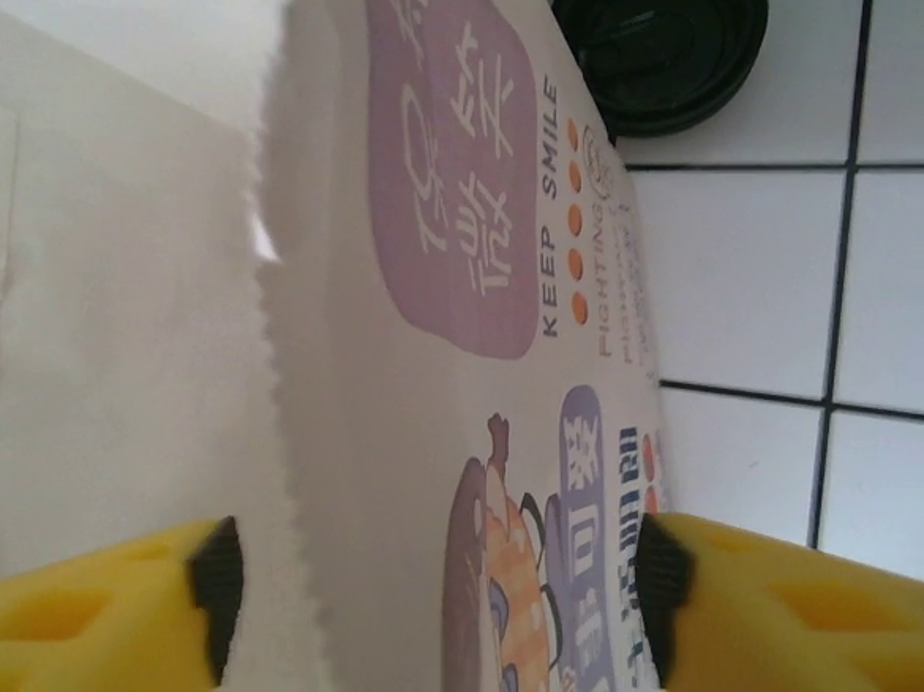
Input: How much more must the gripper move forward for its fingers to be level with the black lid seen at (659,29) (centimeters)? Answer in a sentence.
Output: The along-axis distance from the fingertips to the black lid seen at (659,29) works out to 24.5 cm.
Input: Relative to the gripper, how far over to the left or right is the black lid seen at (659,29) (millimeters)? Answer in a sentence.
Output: The lateral offset of the black lid seen at (659,29) from the gripper fingertips is 105 mm to the right.
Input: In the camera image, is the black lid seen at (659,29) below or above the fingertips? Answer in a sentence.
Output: In the camera image, the black lid seen at (659,29) is above the fingertips.
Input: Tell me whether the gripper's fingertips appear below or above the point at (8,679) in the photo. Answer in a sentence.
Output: The gripper's fingertips appear above the point at (8,679) in the photo.
